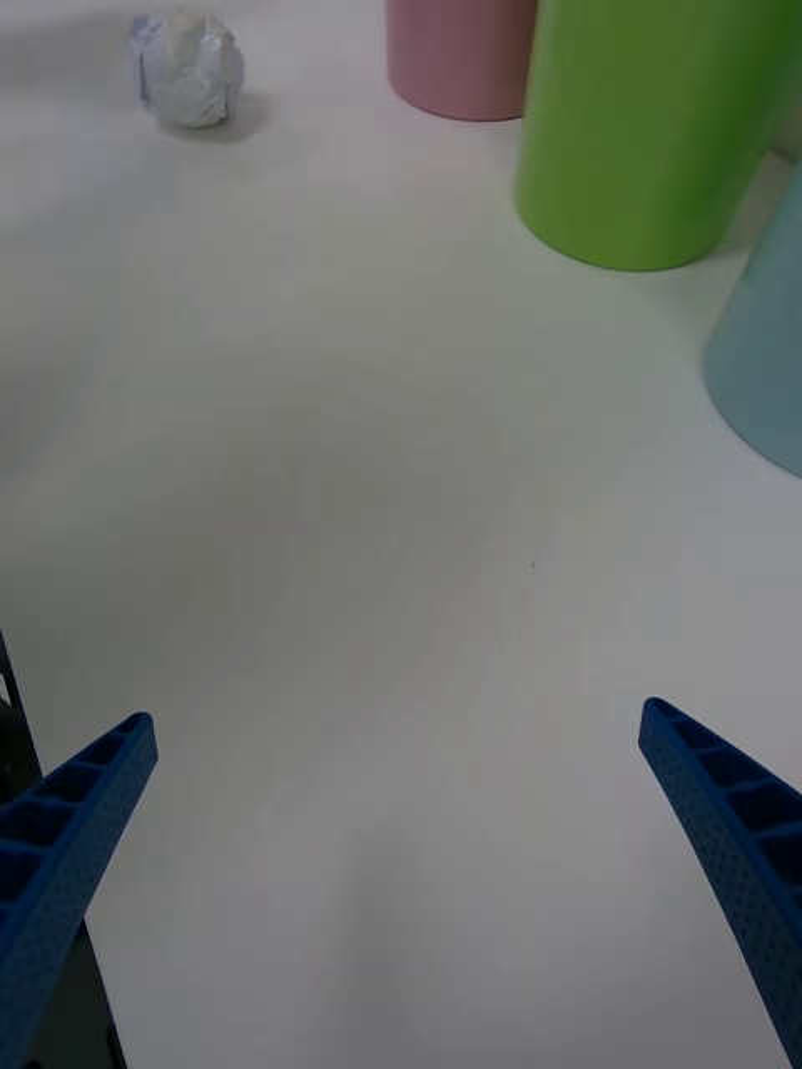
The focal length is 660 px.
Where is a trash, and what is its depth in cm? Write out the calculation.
Location: (189, 69)
Edges: (136, 77), (242, 59)
Size in the image = √((242 - 136)² + (77 - 59)²) = 108 px
Actual size ≈ 7.7 cm
Depth = focal length × actual size / size in the image = 660 × 7.7 / 108 = 47.1 cm
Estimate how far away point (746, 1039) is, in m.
0.22
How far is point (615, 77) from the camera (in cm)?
32.6
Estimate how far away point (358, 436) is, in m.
0.35
